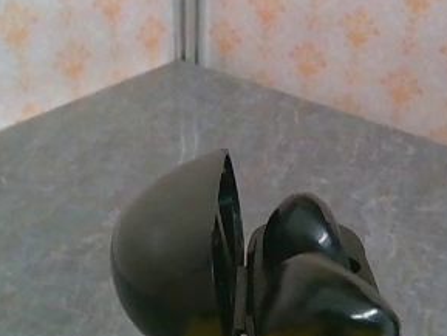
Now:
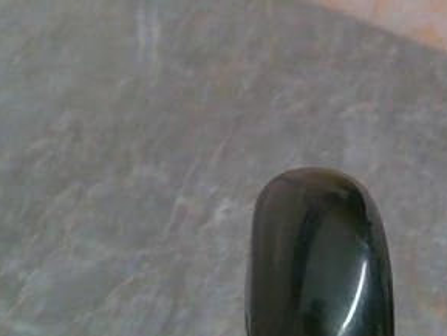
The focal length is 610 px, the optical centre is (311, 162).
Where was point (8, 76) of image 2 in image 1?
[65, 182]
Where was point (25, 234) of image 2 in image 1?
[76, 316]
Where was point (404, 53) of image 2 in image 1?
[421, 152]
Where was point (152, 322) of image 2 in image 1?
out of view
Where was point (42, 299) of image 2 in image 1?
out of view
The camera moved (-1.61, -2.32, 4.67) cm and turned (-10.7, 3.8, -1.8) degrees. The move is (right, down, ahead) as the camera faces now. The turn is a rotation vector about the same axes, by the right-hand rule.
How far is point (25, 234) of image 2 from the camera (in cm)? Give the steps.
Same point in image 1: (76, 316)
Lens distortion: small
With the camera's turn undone = (76, 316) rotated by (10.7, -3.8, 1.8) degrees = (33, 194)
Shift in y = 194 − 234 = -40 px
Pixels from centre = 194 − 162 = 32 px
Depth = (focal length × move down − pixels from centre × move ahead) / shift = (610 × (-2.32) − 32 × 4.67) / (-40) = (-1415.2 − 149.44) / (-40) = -1564.64 / (-40) = 39.1 cm
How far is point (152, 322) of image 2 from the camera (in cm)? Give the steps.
Same point in image 1: out of view, so can't triangulate
Depth ≈ 35.8 cm
